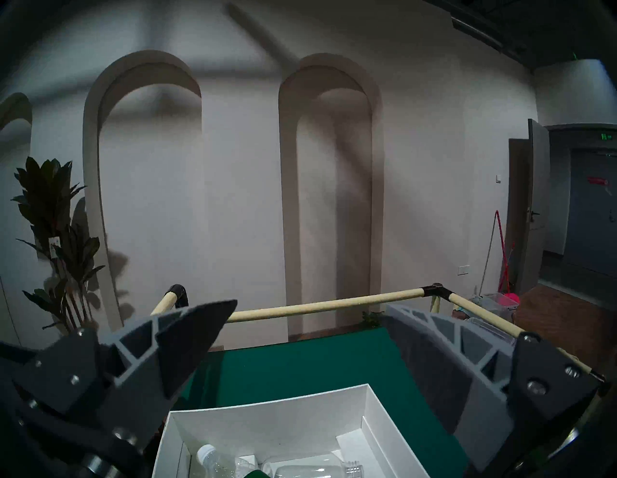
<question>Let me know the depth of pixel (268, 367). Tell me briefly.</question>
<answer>0.56 m, roughly.</answer>
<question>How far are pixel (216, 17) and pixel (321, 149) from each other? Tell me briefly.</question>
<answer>Around 1.21 m, point to point.</answer>
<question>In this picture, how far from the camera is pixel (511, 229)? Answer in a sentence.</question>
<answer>I'd estimate 2.56 m.</answer>
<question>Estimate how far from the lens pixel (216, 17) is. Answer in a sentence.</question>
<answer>The camera is 1.32 m from pixel (216, 17).</answer>
